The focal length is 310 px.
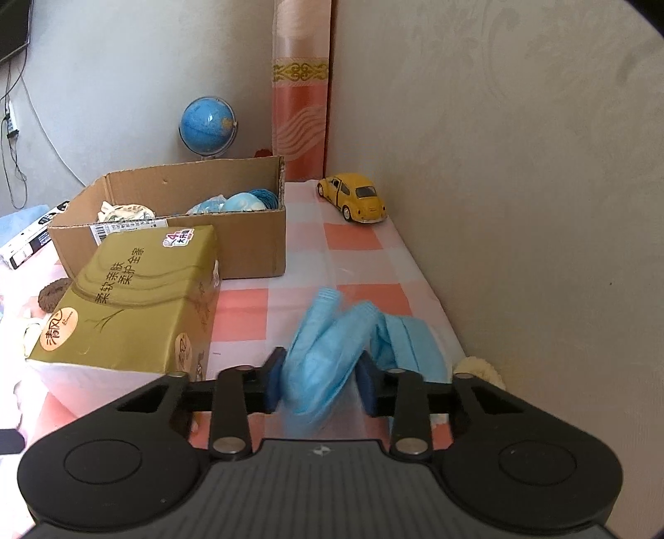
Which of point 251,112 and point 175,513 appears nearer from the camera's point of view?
point 175,513

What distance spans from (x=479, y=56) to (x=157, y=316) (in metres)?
0.263

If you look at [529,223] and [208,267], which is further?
[208,267]

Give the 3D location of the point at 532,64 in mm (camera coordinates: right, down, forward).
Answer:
(118, -124, 110)

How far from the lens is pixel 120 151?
101.1 centimetres

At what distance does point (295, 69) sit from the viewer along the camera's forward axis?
63.4cm

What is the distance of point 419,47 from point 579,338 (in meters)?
0.292

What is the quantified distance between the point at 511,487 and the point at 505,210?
0.168 meters

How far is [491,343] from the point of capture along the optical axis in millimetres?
181

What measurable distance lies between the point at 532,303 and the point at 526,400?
0.057 metres

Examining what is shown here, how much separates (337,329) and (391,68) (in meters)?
0.348

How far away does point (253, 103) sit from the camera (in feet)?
3.354

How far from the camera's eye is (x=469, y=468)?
4.8 centimetres

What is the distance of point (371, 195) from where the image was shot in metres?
0.346

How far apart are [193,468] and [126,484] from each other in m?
0.014

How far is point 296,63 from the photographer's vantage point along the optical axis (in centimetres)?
62.3

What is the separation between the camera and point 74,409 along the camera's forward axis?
13.0 cm

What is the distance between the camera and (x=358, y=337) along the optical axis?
0.132m

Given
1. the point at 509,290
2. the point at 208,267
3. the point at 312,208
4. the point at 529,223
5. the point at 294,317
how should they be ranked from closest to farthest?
the point at 529,223 < the point at 509,290 < the point at 208,267 < the point at 294,317 < the point at 312,208

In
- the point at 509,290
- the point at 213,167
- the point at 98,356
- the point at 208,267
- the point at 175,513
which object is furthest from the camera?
the point at 213,167

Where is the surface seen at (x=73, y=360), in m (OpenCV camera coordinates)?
(-0.120, 0.036, 0.109)

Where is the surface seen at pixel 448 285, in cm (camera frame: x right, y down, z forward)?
(10.2, 0.1, 23.8)

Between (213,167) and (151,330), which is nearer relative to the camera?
(151,330)
